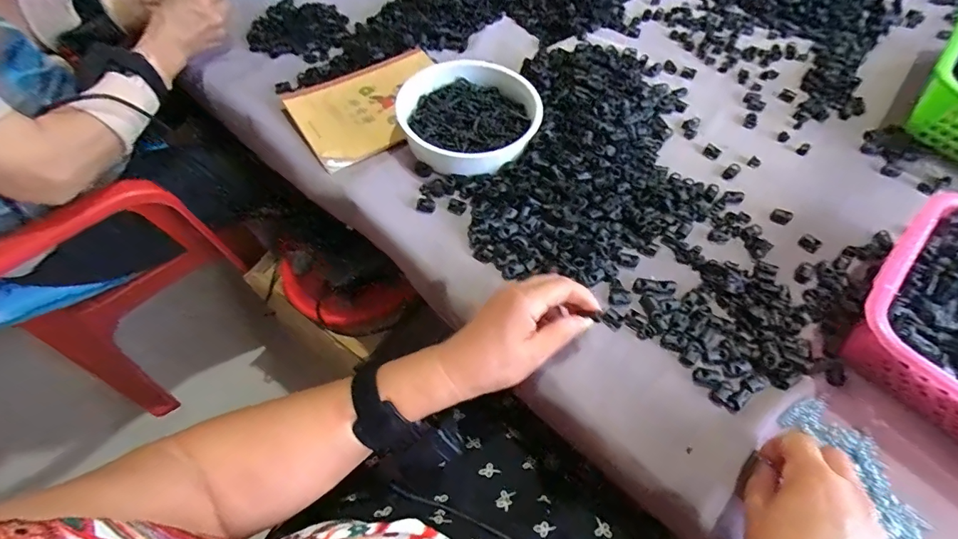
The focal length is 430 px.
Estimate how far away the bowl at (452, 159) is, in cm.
50.9
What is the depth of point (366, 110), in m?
0.547
